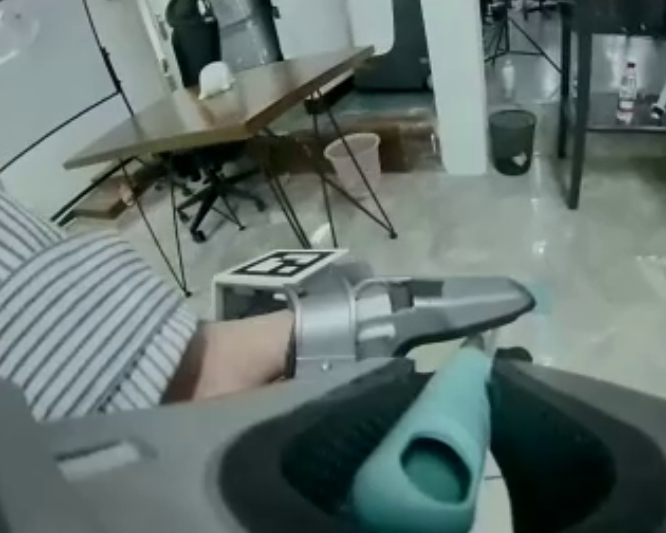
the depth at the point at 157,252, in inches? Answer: approx. 74.7 inches
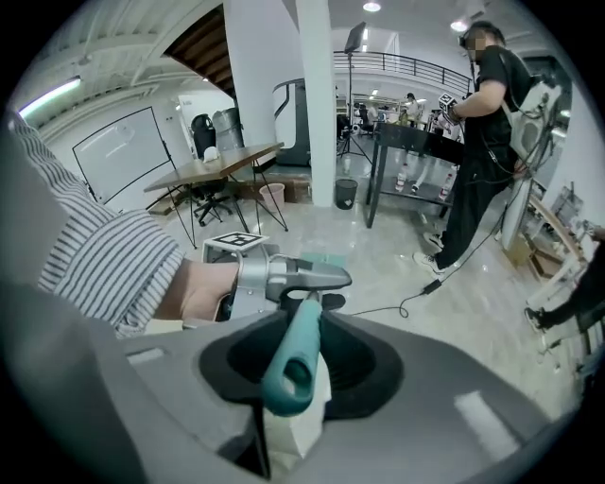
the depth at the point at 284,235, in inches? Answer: approx. 50.3 inches
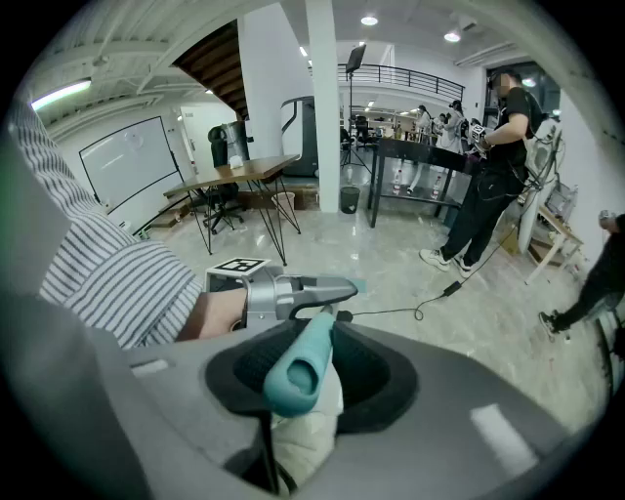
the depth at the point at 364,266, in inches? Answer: approx. 44.4 inches
